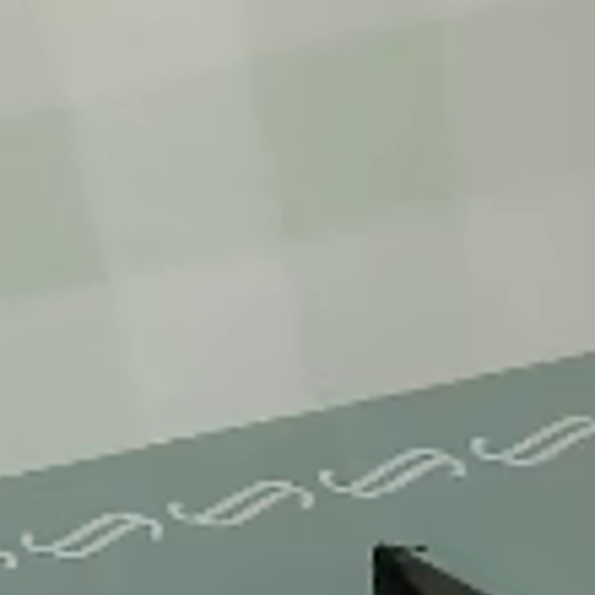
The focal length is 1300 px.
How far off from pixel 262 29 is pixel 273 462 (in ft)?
0.31

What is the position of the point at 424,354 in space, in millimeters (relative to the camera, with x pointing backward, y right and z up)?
(-289, 28, -13)

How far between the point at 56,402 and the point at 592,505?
0.403 feet

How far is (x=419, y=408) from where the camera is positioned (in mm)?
291

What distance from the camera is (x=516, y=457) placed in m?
0.30

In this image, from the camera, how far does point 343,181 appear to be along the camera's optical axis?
28.0 cm

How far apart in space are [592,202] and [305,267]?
0.06m

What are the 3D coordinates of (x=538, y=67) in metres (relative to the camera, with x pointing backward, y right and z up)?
(-0.280, 0.049, 0.047)

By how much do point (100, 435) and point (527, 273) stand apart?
0.326 ft

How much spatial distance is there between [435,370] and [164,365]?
0.06 meters

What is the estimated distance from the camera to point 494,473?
0.971ft

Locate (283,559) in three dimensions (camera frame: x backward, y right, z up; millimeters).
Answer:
(-296, -3, -60)

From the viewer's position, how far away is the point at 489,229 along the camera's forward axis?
28.5cm

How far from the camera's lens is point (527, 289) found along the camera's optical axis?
0.29 metres

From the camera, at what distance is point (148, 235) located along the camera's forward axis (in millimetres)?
279

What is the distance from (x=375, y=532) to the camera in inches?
11.69

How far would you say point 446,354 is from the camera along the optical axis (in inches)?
11.39

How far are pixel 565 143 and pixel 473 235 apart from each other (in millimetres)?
26
